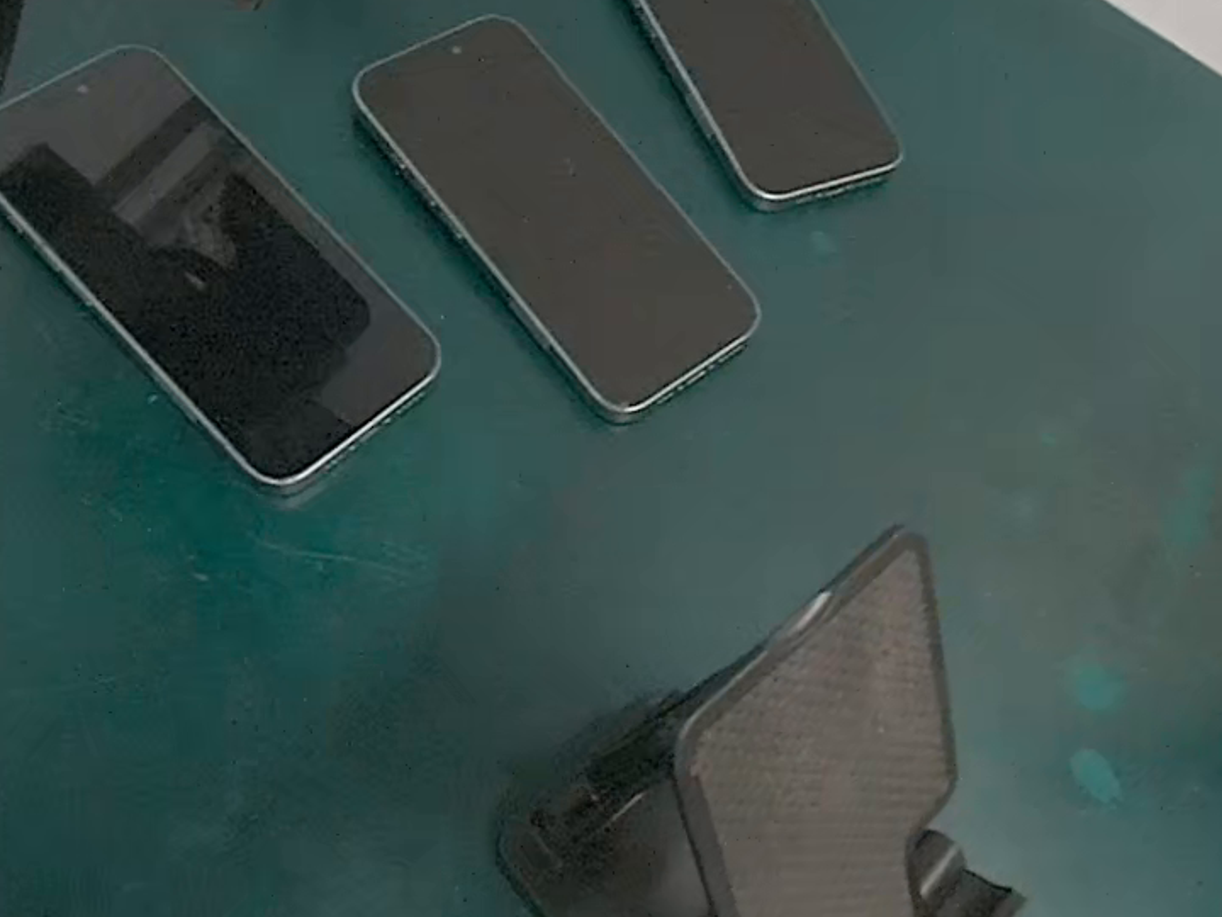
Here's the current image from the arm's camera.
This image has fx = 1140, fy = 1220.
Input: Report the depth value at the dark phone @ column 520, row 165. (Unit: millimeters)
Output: 381 mm
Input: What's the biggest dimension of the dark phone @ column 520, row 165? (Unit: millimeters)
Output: 145 mm
